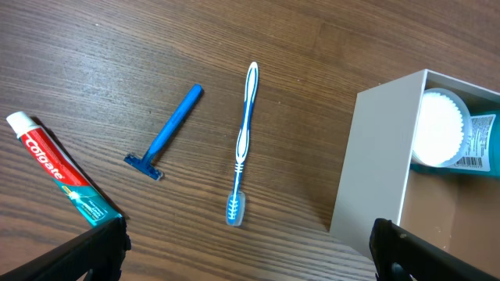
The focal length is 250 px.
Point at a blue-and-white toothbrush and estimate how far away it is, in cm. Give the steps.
Location: (235, 208)
Edge pixels: (233, 226), (253, 61)
Size in the image = sqrt((253 - 233)**2 + (226 - 61)**2) = 166 px
Actual size ~ 18.7 cm
Distance = focal length * actual size / size in the image = 250 * 18.7 / 166 = 28.2 cm
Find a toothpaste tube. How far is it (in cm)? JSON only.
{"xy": [89, 202], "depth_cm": 25.2}
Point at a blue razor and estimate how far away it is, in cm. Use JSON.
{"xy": [141, 163], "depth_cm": 26.3}
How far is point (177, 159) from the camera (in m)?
0.283
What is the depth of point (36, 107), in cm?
25.8
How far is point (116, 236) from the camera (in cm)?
8.8
